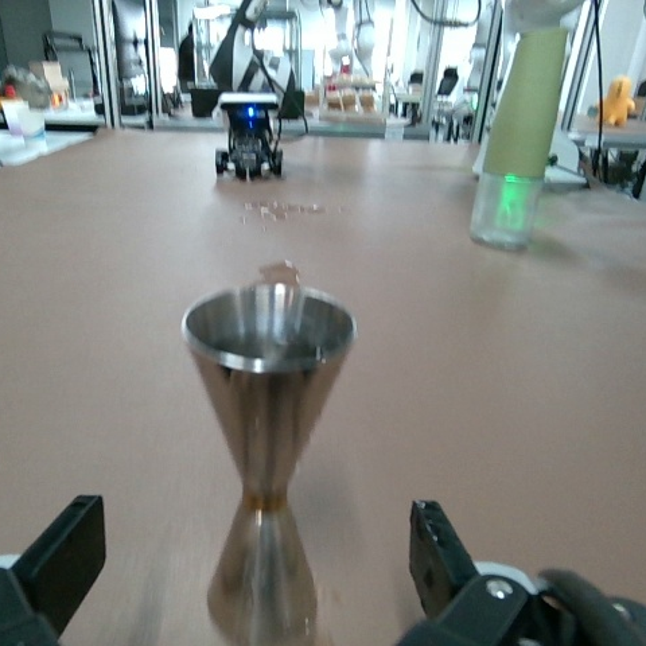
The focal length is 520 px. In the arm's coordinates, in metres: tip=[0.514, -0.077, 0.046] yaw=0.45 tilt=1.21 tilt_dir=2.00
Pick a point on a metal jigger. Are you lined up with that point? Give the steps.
Metal jigger: at (269, 343)
Where the gripper would land, going straight down: (258, 525)
Gap right in the image: about 0.004 m
Gap up in the image: about 0.019 m
Image right, in the arm's axes = (cos(yaw), sin(yaw)) = (cos(0.45), sin(0.45)) = (0.900, 0.435)
Image up, in the arm's axes = (-sin(yaw), cos(yaw)) = (-0.435, 0.900)
Move = gap right * image right + gap up * image up = 0.004 * (0.900, 0.435) + 0.019 * (-0.435, 0.900) = (-0.005, 0.019) m
Target = tip + move = (0.514, -0.077) + (-0.005, 0.019) = (0.509, -0.058) m
Distance to move = sqrt((-0.005)^2 + 0.019^2) = 0.01965 m
Lined up (within 0.02 m)? 0.01965 < 0.02, so yes
